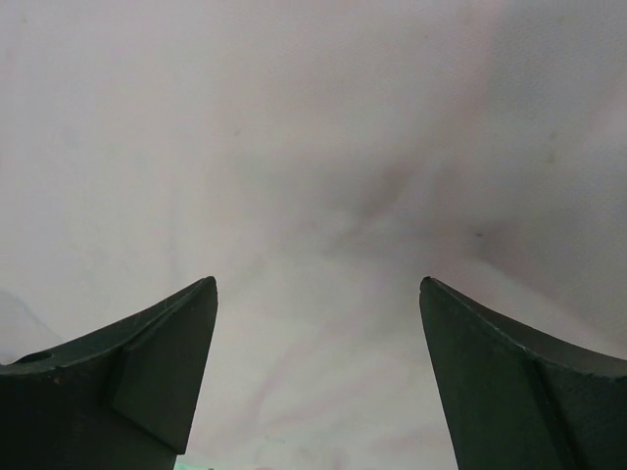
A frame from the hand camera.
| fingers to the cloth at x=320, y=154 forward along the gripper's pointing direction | 5.8 centimeters |
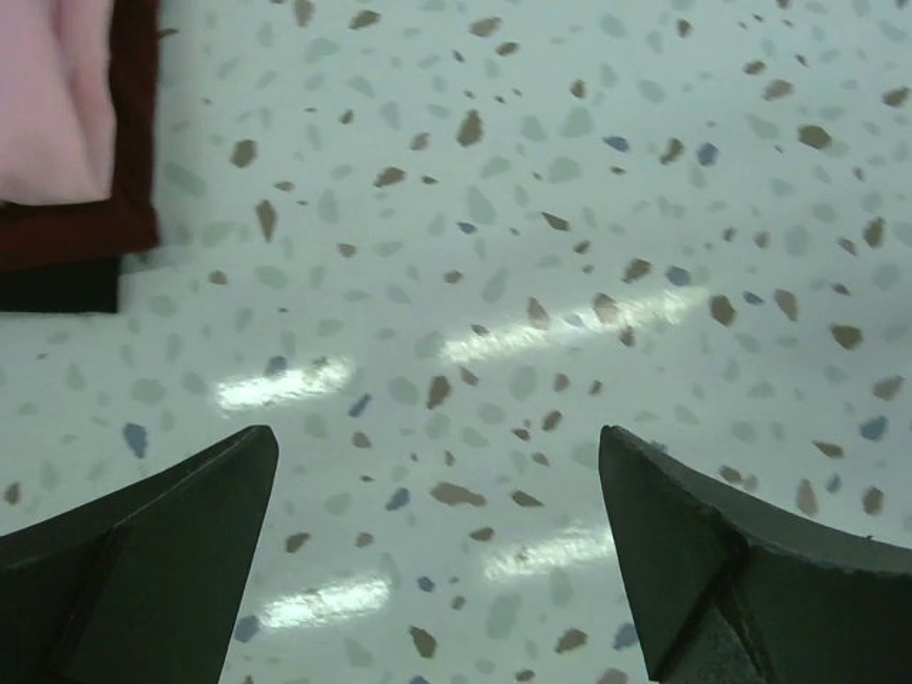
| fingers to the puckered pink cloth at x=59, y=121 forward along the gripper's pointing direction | 17.1 centimeters |
